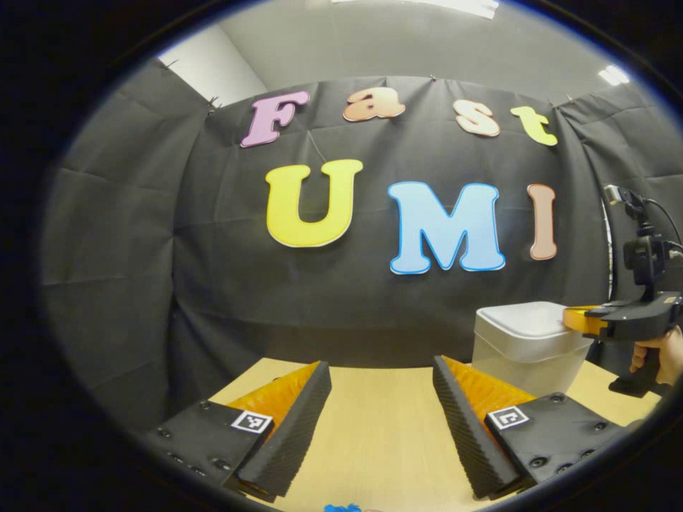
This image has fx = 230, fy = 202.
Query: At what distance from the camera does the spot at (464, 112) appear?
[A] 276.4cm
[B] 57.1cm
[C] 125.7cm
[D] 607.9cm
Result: [B]
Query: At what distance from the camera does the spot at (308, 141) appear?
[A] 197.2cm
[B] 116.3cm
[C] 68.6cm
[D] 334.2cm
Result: [C]
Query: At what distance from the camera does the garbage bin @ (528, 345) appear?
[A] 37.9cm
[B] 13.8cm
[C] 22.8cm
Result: [C]
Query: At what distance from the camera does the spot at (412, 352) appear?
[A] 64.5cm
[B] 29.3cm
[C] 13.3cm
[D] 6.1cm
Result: [A]
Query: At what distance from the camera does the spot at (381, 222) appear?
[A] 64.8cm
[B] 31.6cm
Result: [A]
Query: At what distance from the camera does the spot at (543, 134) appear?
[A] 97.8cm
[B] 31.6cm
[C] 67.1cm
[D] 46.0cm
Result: [D]
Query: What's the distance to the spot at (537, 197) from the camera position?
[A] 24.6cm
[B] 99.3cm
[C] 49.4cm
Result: [C]
